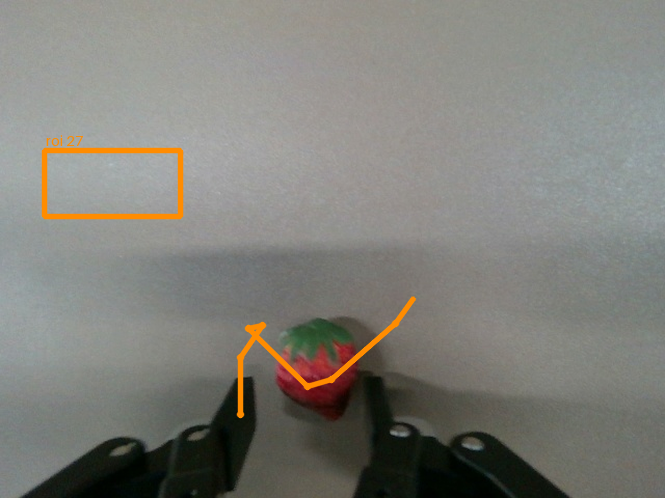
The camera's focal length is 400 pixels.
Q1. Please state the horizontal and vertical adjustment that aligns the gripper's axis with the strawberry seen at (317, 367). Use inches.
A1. Right: 0.2 inches, up: 0.8 inches.

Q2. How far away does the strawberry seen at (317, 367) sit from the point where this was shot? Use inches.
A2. 5.7 inches.

